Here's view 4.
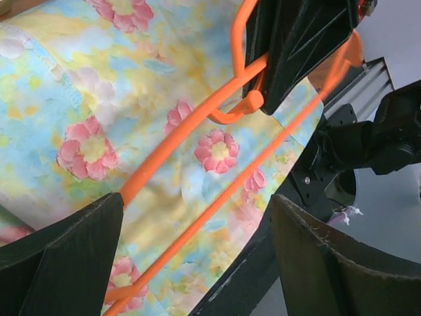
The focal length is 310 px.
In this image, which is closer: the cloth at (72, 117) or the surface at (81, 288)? the surface at (81, 288)
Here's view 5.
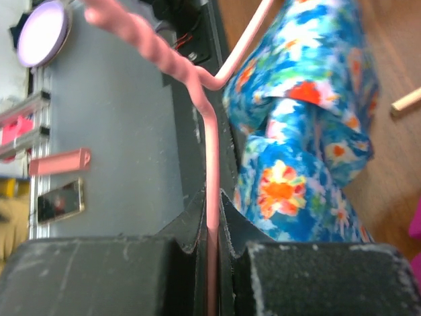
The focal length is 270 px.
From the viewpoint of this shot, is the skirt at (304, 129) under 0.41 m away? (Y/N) Y
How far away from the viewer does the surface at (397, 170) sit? 0.340 m
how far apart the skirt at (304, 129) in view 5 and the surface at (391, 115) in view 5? 0.251 m
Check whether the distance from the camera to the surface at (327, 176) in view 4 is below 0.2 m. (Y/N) N
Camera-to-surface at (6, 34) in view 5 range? 2.254 m
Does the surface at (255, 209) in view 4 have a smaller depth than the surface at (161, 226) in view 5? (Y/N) Y
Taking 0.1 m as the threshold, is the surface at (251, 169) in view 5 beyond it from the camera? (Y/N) Y
